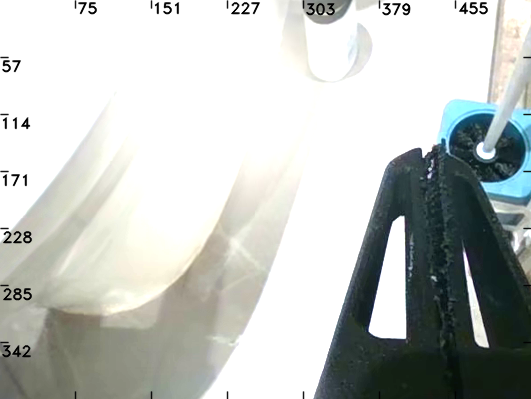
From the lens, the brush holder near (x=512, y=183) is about 0.543 m away.
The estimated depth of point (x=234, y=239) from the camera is 0.731 m.
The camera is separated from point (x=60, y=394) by 0.696 m.
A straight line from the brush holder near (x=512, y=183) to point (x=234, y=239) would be 0.342 m long.
